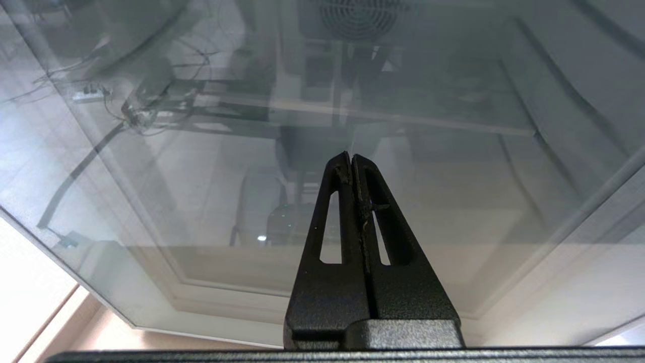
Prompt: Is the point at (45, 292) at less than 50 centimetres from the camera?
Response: Yes

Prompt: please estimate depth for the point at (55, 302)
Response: 35.0 centimetres

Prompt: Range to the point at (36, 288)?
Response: 36.3 centimetres

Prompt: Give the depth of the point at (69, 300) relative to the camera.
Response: 34.7 centimetres

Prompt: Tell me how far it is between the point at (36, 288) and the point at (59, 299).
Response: 3.6 centimetres

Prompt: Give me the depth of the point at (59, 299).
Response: 35.2 centimetres

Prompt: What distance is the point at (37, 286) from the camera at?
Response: 36.4 centimetres

